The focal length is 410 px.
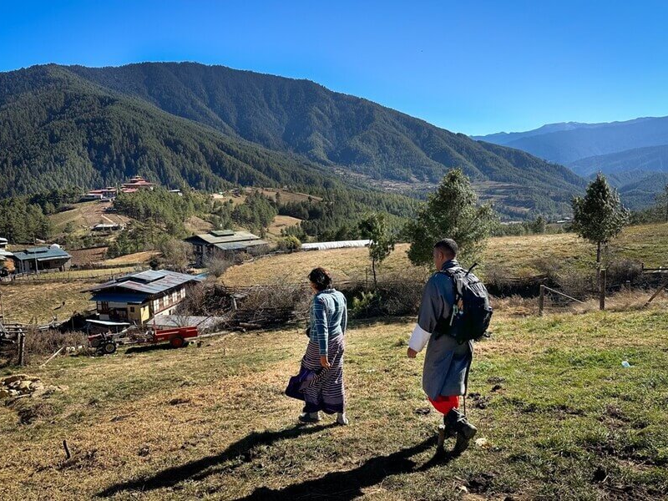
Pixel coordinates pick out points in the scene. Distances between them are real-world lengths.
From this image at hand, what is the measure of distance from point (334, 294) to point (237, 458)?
2669mm

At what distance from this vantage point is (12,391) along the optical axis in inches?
452

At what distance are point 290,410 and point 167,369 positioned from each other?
834 centimetres

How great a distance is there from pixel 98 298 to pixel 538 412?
3605 centimetres

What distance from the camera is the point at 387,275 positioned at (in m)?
35.6

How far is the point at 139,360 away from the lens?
59.6 ft

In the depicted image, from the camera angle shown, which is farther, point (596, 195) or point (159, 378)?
point (596, 195)

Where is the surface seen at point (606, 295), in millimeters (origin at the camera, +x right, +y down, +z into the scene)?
(14515, 2388, 22152)

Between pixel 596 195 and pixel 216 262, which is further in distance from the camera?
pixel 216 262

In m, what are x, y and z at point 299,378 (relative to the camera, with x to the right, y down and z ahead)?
(-0.55, 2.01, 6.38)

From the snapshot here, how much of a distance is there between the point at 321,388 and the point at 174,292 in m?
36.0

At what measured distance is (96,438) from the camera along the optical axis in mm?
7234

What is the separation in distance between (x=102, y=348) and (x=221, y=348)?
22.4 ft

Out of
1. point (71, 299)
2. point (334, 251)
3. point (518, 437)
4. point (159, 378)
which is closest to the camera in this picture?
point (518, 437)

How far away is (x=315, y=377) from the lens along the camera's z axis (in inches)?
244

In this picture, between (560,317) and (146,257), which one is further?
(146,257)

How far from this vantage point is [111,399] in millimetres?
10227

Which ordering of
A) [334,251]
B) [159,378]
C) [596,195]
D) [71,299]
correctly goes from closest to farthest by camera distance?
[159,378], [596,195], [71,299], [334,251]

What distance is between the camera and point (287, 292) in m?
28.2

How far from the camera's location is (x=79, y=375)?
14399 mm

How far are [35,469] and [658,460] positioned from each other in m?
8.51

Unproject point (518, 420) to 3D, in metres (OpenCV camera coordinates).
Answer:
(2.65, 2.45, 5.96)

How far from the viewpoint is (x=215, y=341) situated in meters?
22.6
